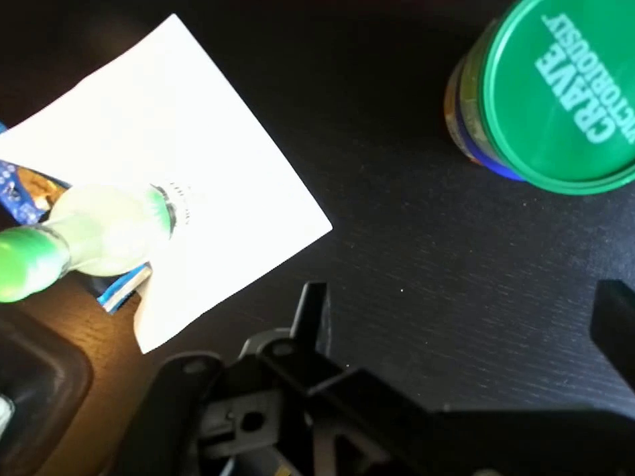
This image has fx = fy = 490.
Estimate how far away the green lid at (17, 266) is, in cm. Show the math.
True size ~ 2.5 cm
Endpoints: (5, 230), (27, 295)
Apparent size = sqrt((27 - 5)**2 + (295 - 230)**2) = 69 px
Depth = focal length * true size / apparent size = 490 * 2.5 / 69 = 17.8 cm
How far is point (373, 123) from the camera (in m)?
0.323
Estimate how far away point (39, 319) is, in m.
0.359
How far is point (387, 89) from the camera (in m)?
0.318
